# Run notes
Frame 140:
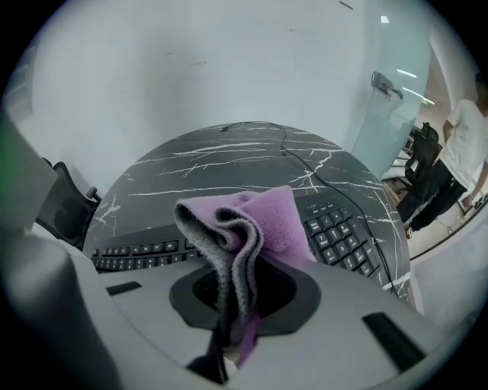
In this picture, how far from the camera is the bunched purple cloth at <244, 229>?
7.8 cm.
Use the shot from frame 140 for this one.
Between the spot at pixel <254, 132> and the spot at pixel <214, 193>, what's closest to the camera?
The spot at pixel <214, 193>.
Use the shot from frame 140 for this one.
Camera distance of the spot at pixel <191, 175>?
24.1 cm.
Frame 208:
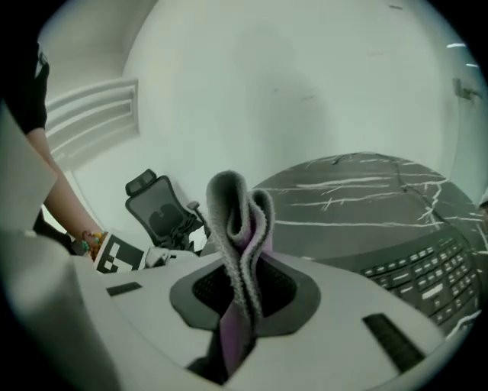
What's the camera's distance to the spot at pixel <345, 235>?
17.0 cm.
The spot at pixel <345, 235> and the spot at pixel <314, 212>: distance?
9.3 cm.
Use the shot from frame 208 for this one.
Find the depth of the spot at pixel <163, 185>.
98.4 cm.
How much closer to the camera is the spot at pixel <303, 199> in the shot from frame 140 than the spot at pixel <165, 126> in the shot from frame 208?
63.6 cm.
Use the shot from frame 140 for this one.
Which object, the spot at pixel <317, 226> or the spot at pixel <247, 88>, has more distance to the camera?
The spot at pixel <247, 88>.
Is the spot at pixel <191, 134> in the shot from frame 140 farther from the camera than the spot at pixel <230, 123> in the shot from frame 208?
Nope.
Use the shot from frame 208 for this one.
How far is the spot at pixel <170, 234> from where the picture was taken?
96.1 cm.
